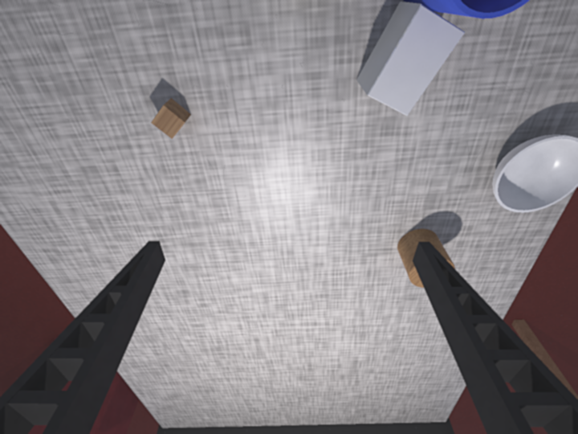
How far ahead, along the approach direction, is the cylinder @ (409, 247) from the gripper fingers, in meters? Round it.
The approach-axis offset between the TCP and the cylinder @ (409, 247) is 0.22 m.
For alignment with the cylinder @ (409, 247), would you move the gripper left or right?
To reach the cylinder @ (409, 247), the hand has to go right.
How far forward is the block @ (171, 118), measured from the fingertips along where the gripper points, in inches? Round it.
Along the tool axis, the block @ (171, 118) sits beyond the tool tip by 9 in.
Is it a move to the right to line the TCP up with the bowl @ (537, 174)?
Yes
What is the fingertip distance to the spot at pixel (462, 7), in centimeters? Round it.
The distance from the fingertips to the spot at pixel (462, 7) is 18 cm.
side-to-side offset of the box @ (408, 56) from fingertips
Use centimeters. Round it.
Centering the tool tip on the box @ (408, 56) calls for a sideways translation of 10 cm to the right.
